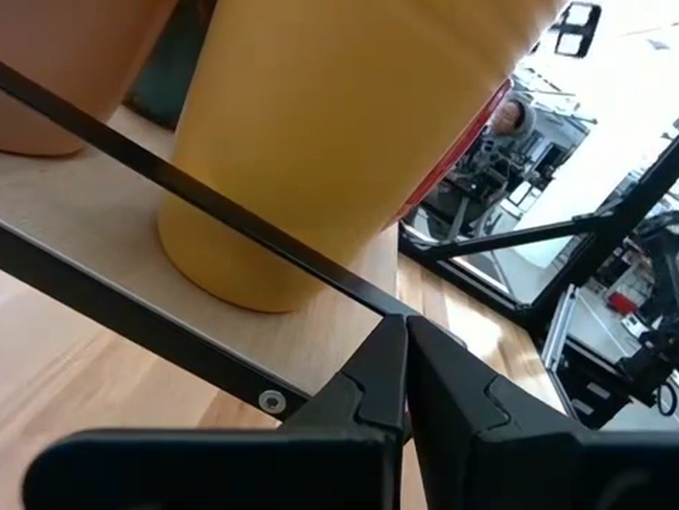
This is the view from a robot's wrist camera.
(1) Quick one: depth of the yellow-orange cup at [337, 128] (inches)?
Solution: 5.0 in.
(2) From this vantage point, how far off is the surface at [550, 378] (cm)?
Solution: 65.0 cm.
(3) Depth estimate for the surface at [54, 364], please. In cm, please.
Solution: 26.1 cm.
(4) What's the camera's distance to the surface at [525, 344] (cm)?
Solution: 71.6 cm.
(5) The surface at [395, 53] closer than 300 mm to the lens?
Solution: Yes.
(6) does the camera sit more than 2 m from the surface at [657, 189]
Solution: No.
